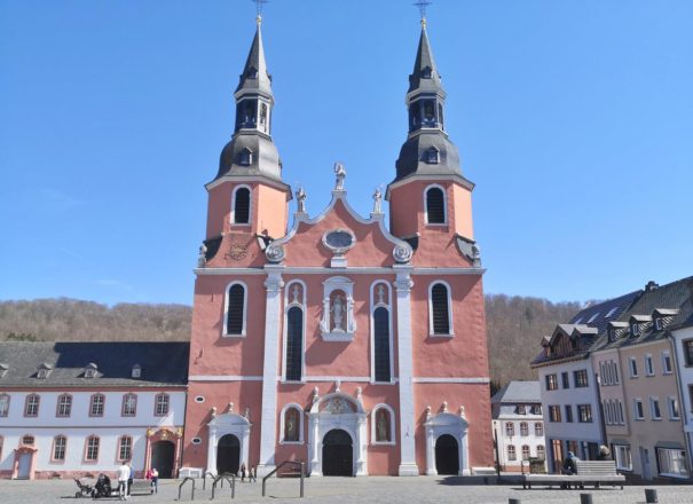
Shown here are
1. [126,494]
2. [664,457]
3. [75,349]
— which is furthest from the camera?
[75,349]

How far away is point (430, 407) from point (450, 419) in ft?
4.03

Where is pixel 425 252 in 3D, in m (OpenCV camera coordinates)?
(4.56, 0.03, 35.31)

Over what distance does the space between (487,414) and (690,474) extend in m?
9.64

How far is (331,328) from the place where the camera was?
111 feet

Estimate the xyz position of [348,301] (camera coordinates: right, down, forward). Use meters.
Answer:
(0.13, 2.77, 34.09)

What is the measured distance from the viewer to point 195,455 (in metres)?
31.8

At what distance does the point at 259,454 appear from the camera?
31.7 m

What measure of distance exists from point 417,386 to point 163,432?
543 inches

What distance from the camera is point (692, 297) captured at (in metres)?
31.8

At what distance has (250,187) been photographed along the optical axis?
121ft

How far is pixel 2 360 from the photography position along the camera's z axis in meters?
36.7

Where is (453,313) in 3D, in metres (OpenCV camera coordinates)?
(5.91, 3.40, 34.00)

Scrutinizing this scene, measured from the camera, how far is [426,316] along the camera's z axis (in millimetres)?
34031

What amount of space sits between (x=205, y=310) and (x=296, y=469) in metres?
9.79

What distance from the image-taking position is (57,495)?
77.1 feet

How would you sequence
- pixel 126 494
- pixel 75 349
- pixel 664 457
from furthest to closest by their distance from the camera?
pixel 75 349, pixel 664 457, pixel 126 494

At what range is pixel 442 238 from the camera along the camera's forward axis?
3578 centimetres

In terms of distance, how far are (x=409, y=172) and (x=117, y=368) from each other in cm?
2080

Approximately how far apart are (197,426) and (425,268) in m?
15.0

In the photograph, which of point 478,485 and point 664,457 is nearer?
point 478,485

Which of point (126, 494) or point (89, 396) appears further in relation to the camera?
point (89, 396)
